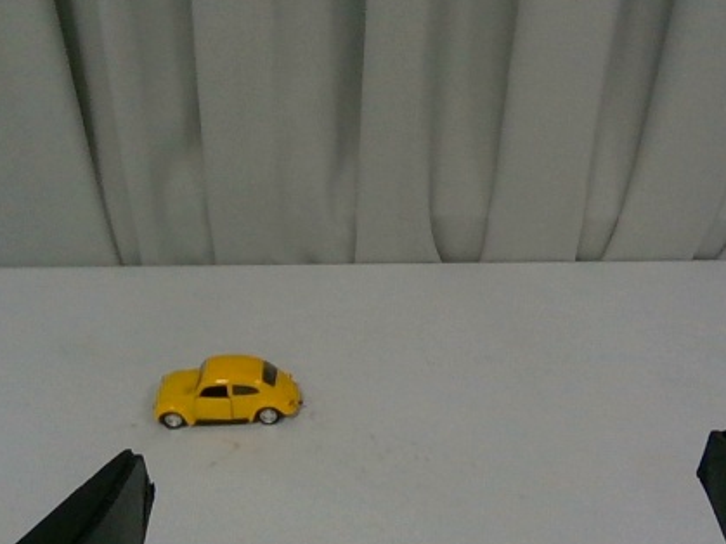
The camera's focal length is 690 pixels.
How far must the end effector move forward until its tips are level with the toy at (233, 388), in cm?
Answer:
28.1 cm
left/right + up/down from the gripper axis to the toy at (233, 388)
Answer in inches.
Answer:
left: 3.1 in and down: 8.0 in
